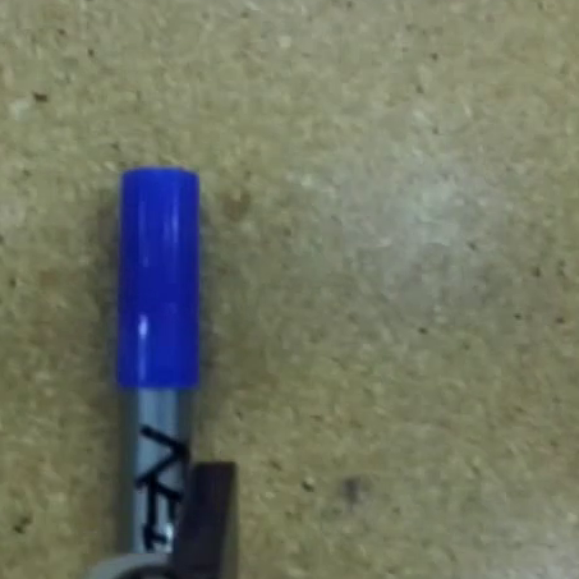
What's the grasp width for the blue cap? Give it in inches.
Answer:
0.6
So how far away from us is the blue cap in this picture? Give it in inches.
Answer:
7.5
